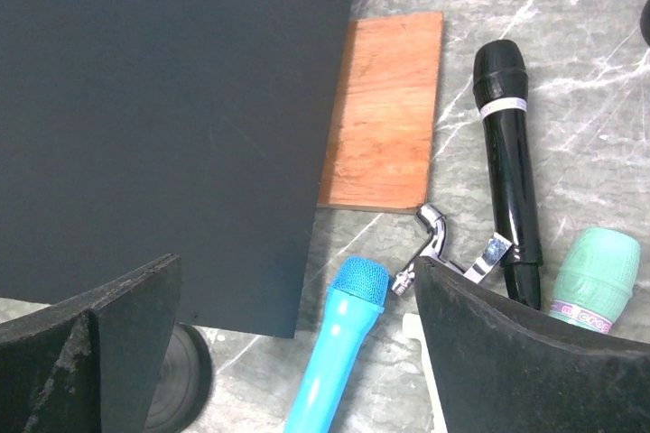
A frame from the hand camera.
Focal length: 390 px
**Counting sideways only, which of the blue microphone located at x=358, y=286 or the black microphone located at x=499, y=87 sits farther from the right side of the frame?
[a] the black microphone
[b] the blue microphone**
[b]

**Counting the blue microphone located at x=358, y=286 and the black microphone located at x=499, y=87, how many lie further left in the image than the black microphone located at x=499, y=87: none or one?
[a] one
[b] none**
[a]

